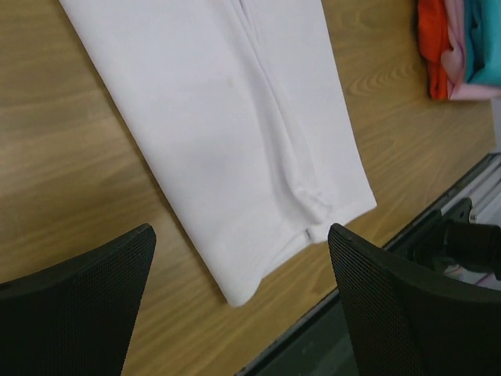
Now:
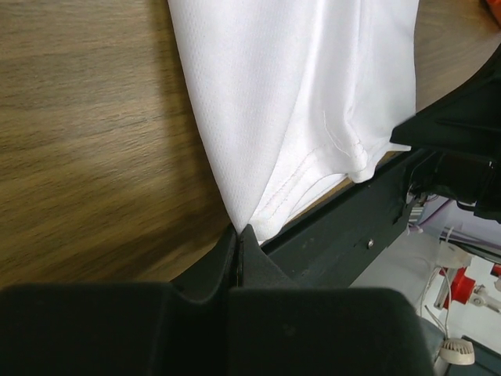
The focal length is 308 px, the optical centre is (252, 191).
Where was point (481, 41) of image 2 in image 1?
[452, 119]
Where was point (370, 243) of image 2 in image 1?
hidden
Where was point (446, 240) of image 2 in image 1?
out of view
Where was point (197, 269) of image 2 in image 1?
on the gripper
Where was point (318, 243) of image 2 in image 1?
[318, 345]
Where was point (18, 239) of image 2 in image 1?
out of view
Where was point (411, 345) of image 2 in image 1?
on the gripper
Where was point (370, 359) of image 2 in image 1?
on the gripper
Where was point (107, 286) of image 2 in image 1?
on the gripper
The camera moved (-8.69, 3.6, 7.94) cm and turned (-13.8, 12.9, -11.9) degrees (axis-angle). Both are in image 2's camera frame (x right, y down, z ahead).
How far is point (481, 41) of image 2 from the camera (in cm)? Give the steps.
Match in image 1: (452, 119)
Lens distortion: small
Without the rotation = (452, 119) rotated by (13.8, -12.9, 11.9) degrees = (392, 84)
Disparity in x = 392 - 481 = -89 px
Pixels from centre = 392 - 252 = 140 px
Depth = (focal length · move right - pixels from centre · move ahead) / disparity = (308 · (-8.69) - 140 · 7.94) / (-89) = (-2676.52 - 1111.6) / (-89) = -3788.12 / (-89) = 42.6 cm
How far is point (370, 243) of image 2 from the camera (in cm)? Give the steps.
Match in image 1: hidden, so can't triangulate
Estimated depth ≈ 34.9 cm
